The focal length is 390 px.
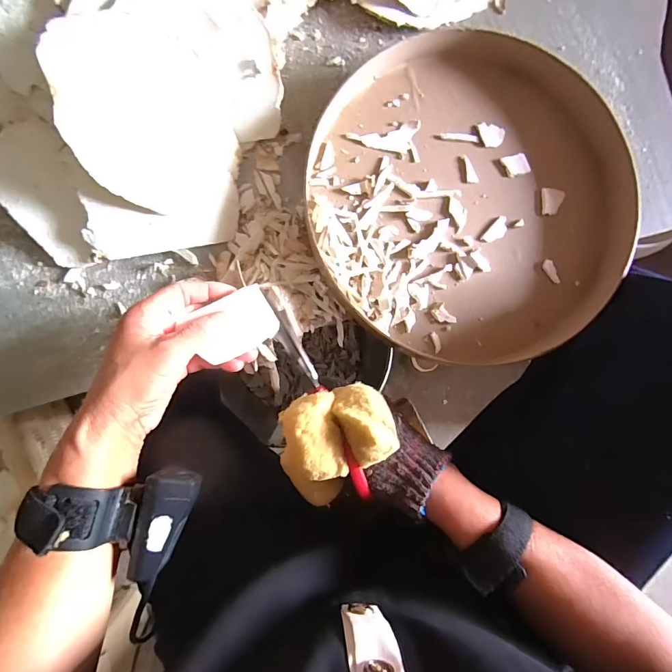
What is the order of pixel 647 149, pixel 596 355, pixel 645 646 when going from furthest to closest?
pixel 647 149 > pixel 596 355 > pixel 645 646

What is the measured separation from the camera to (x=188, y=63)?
12.22 inches

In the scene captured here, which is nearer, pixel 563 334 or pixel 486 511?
pixel 486 511

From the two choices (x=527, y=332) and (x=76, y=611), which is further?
(x=527, y=332)

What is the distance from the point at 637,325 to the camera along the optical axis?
1.052ft

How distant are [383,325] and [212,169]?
8.29 inches

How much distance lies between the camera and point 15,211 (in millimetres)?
344

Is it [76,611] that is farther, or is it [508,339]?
[508,339]

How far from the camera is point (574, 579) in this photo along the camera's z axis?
262 mm

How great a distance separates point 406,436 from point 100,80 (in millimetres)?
355

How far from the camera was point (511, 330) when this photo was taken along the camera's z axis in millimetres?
384

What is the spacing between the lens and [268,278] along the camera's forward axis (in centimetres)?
36.3

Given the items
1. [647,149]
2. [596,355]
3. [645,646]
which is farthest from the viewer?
[647,149]

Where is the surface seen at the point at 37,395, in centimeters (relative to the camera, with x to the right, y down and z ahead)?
(-27.5, 5.5, 36.2)

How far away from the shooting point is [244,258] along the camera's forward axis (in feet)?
1.215

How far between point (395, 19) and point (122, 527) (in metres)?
0.496

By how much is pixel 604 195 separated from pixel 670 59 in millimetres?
484

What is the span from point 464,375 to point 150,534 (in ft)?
2.575

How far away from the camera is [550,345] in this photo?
0.358 meters

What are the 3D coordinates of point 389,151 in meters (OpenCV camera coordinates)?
(0.052, -0.179, 0.382)

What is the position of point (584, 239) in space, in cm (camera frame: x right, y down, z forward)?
(24.8, -9.7, 39.3)

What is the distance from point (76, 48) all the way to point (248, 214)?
168mm

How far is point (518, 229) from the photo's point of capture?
15.27 inches
